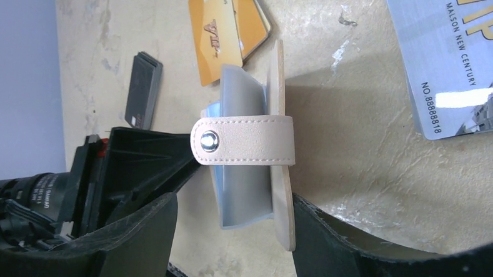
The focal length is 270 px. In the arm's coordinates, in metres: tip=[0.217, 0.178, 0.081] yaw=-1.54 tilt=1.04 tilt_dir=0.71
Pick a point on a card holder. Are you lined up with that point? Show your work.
Card holder: at (242, 132)
Where the gripper would land, going straight down: (302, 183)
Offset right in the image ≈ 0.025 m (measured in the arm's xy plane; from this camera angle, the point appears left of the landing spot)
Offset up in the image ≈ 0.037 m
Image right, in the arm's axes = (cos(yaw), sin(yaw)) = (cos(-1.54), sin(-1.54)) = (0.031, -1.000)
Image up, in the arm's axes = (-sin(yaw), cos(yaw)) = (1.000, 0.031)
Move = offset right × image right + offset up × image up = 0.025 × (0.031, -1.000) + 0.037 × (1.000, 0.031) = (0.038, -0.024) m
Target = tip + move = (0.217, 0.178) + (0.038, -0.024) = (0.255, 0.154) m
Length of the move = √(0.038² + (-0.024)²) = 0.045 m
Lined up (within 0.02 m)? 0.045 ≥ 0.02, so no
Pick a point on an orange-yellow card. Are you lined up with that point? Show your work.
Orange-yellow card: at (214, 27)
Where the gripper would land, going straight down: (302, 183)
Offset right in the image ≈ -0.080 m
Offset up in the image ≈ 0.128 m
Image right, in the arm's axes = (cos(yaw), sin(yaw)) = (cos(-1.54), sin(-1.54)) = (0.031, -1.000)
Image up, in the arm's axes = (-sin(yaw), cos(yaw)) = (1.000, 0.031)
Move = offset right × image right + offset up × image up = -0.080 × (0.031, -1.000) + 0.128 × (1.000, 0.031) = (0.126, 0.084) m
Target = tip + move = (0.217, 0.178) + (0.126, 0.084) = (0.343, 0.262) m
Length of the move = √(0.126² + 0.084²) = 0.151 m
Lined up (within 0.02 m)? 0.151 ≥ 0.02, so no
